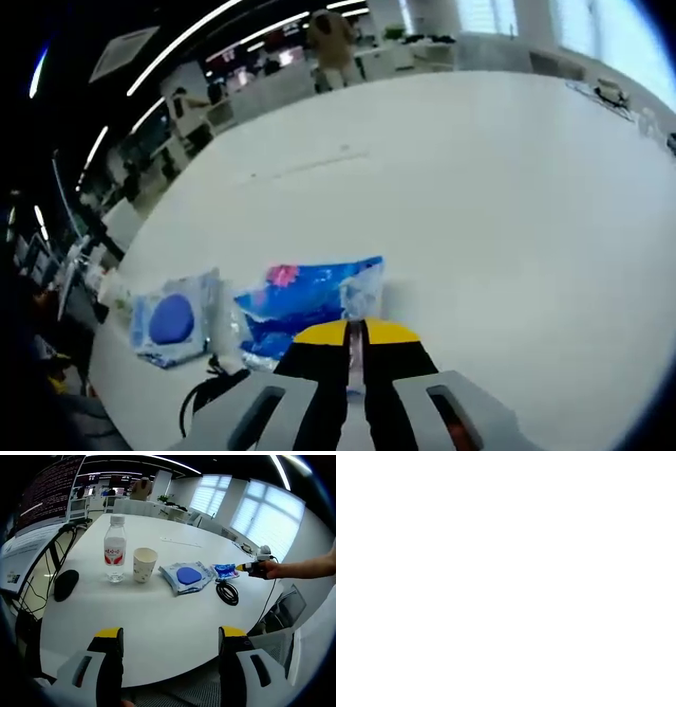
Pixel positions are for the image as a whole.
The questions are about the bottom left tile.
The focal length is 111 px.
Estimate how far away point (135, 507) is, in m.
0.935
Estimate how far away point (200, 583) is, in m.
0.376
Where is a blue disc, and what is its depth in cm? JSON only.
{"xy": [186, 576], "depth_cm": 37.2}
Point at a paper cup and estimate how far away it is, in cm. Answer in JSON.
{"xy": [144, 564], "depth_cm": 25.3}
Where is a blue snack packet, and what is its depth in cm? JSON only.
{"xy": [226, 570], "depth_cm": 46.0}
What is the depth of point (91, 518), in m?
2.636
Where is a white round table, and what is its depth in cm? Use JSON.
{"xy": [157, 623], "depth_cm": 23.2}
